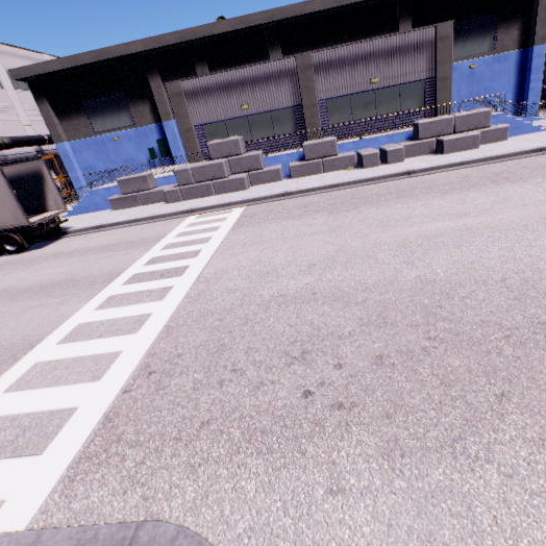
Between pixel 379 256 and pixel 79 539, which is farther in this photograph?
pixel 379 256

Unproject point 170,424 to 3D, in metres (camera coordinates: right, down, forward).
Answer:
(-1.38, 2.07, 4.60)

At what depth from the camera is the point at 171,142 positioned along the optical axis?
30125 mm

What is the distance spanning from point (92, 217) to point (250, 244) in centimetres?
1478

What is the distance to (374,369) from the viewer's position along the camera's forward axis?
15.3 ft

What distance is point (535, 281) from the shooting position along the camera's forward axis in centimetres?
573

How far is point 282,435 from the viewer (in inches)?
158

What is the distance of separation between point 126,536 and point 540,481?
397cm

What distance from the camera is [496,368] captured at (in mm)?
4168

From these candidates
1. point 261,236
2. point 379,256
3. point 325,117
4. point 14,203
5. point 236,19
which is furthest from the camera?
point 236,19

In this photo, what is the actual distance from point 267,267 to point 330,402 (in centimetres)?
514

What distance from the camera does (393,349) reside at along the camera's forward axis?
4.95 meters

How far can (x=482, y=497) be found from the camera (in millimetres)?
2875

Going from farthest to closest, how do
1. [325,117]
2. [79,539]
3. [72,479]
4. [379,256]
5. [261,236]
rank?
1. [325,117]
2. [261,236]
3. [379,256]
4. [72,479]
5. [79,539]

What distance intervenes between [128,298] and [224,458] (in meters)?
6.20

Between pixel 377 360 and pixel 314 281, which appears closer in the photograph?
pixel 377 360

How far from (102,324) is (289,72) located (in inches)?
736

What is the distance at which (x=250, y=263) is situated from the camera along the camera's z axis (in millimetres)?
9543

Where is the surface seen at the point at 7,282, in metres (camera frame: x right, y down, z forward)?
(-9.44, 0.38, 12.69)

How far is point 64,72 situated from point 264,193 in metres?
23.7

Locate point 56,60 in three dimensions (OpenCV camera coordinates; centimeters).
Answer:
(-1684, -1661, 2799)

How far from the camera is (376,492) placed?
10.3 feet
